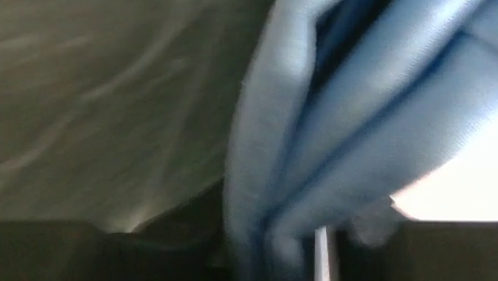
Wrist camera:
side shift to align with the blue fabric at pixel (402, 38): Right 1.9 cm
